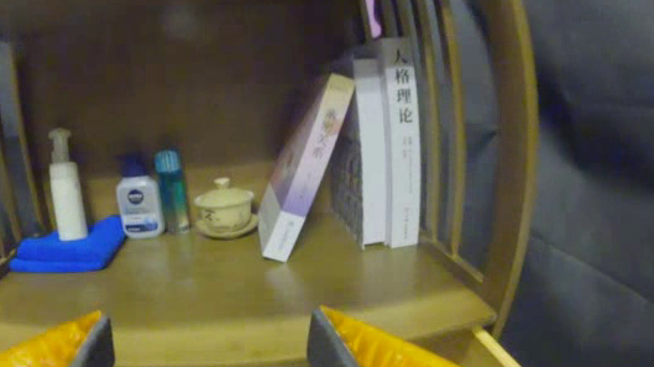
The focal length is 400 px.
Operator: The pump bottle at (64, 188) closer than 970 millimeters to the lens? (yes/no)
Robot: yes
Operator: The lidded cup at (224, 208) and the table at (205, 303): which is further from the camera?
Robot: the lidded cup
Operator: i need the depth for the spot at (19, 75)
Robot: 448 millimeters
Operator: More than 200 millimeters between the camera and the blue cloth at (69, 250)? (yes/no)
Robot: yes
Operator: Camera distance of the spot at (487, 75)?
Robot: 969 millimeters
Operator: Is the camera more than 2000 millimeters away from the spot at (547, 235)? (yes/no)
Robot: no
